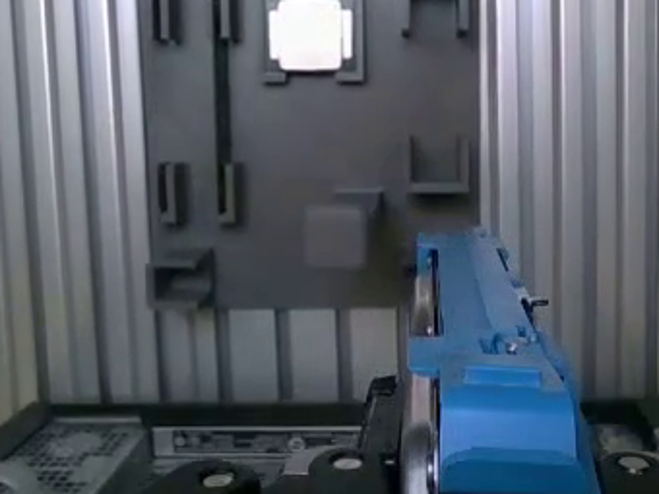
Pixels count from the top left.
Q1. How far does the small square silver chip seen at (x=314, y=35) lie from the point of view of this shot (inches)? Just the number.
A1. 17.6

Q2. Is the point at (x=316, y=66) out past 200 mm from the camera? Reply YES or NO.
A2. YES

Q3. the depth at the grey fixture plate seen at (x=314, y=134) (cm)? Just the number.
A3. 47.1

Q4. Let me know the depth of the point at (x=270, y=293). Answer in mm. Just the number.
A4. 490

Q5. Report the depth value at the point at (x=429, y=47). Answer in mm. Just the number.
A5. 455

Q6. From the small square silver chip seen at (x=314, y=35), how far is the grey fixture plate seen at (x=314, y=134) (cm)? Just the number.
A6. 6.0

